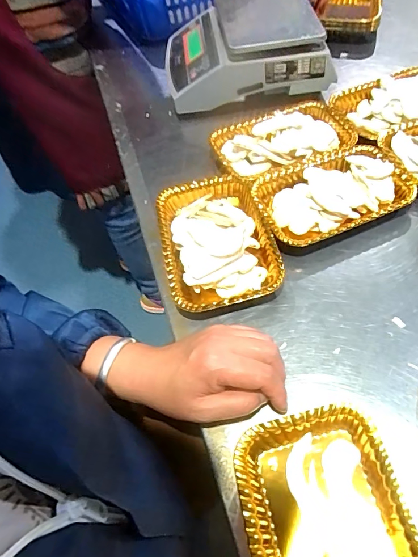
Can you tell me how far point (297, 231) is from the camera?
17.42 inches

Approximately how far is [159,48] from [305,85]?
12.73 inches

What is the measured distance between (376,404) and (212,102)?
1.564ft

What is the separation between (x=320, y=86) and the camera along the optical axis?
1.909 ft

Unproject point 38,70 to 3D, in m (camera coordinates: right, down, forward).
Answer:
(-0.271, -0.344, 0.755)

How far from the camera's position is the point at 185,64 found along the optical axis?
24.12 inches

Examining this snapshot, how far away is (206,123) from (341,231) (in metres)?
0.292

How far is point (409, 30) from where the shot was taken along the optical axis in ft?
2.367

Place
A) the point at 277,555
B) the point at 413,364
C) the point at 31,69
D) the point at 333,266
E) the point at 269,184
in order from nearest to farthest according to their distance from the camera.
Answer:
1. the point at 277,555
2. the point at 413,364
3. the point at 333,266
4. the point at 269,184
5. the point at 31,69

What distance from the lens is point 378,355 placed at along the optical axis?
33.8cm

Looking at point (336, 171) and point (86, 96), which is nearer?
point (336, 171)

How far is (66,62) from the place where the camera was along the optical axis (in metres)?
0.760

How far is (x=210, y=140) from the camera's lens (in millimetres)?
542

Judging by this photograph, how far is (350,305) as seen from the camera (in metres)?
0.377

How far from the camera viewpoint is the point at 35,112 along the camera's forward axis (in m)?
0.787

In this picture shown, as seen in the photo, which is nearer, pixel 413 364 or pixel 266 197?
pixel 413 364

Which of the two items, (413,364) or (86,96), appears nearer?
(413,364)

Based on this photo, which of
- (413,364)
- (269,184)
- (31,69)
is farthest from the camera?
(31,69)

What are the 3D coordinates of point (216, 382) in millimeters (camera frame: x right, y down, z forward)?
(10, 87, 297)

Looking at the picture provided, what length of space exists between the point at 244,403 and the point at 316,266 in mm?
187

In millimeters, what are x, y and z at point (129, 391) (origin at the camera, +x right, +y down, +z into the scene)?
(-63, 101, 332)

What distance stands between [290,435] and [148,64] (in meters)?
0.678

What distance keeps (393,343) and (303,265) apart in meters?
0.133
